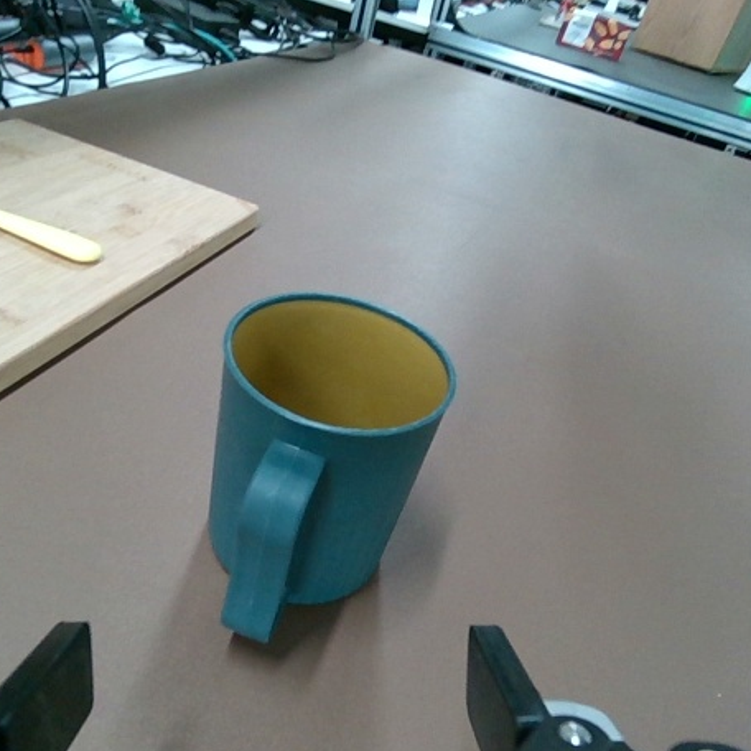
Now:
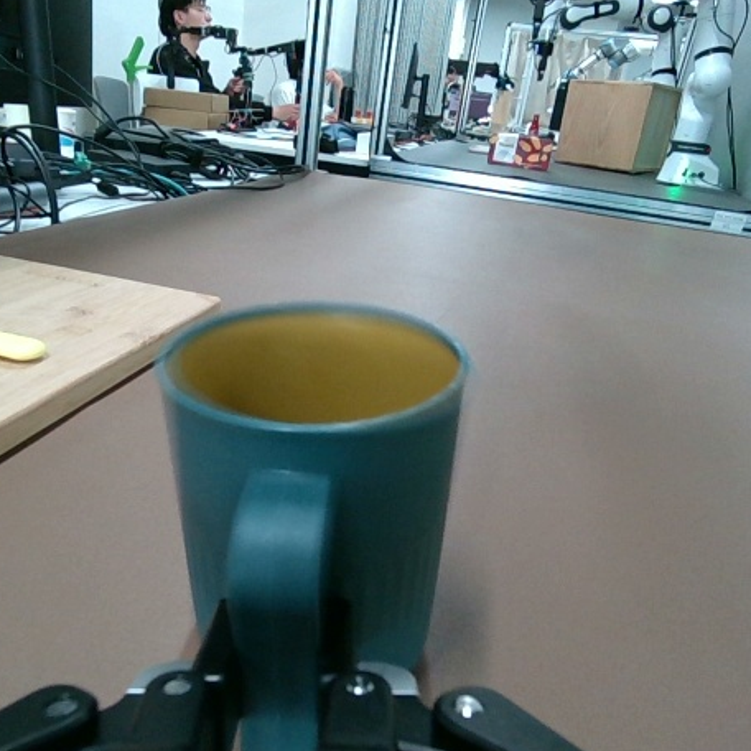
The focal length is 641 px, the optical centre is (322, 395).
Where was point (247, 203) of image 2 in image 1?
[294, 78]
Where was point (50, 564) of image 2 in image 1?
[107, 453]
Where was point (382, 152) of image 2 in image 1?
[445, 18]
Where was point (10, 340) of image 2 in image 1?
[70, 239]
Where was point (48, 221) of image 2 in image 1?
[96, 84]
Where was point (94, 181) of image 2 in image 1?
[141, 35]
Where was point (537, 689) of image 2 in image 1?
[463, 598]
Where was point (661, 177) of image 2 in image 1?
[740, 83]
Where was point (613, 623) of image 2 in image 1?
[535, 556]
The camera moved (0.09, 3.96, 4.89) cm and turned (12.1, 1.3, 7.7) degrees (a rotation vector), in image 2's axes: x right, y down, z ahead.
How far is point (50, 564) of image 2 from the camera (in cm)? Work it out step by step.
Same point in image 1: (107, 453)
Lens distortion: small
With the camera's turn undone = (107, 453) rotated by (-12.1, -1.3, -7.7) degrees = (100, 627)
Disparity in y = 627 − 564 = 63 px
Pixels from centre = 627 − 395 = 232 px
Depth = (focal length × move down − pixels from centre × move ahead) ÷ disparity = (641 × 3.96 − 232 × 4.89) ÷ 63 = (2538.36 − 1134.48) ÷ 63 = 1403.88 ÷ 63 = 22.3 cm
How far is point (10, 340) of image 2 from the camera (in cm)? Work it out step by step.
Same point in image 1: (70, 239)
Lens distortion: small
With the camera's turn undone = (70, 239) rotated by (-12.1, -1.3, -7.7) degrees = (50, 411)
Disparity in y = 411 − 340 = 71 px
Pixels from centre = 411 − 395 = 16 px
Depth = (focal length × move down − pixels from centre × move ahead) ÷ disparity = (641 × 3.96 − 16 × 4.89) ÷ 71 = (2538.36 − 78.24) ÷ 71 = 2460.12 ÷ 71 = 34.6 cm
